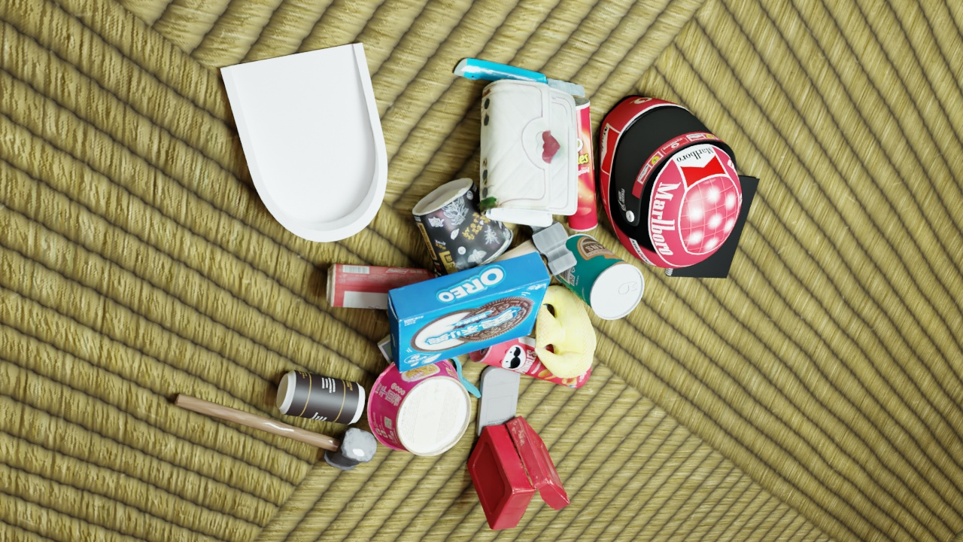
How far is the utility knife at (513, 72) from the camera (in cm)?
106.3
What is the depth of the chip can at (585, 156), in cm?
113.9
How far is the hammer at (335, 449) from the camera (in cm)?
112.4
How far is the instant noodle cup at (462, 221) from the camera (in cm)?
106.4
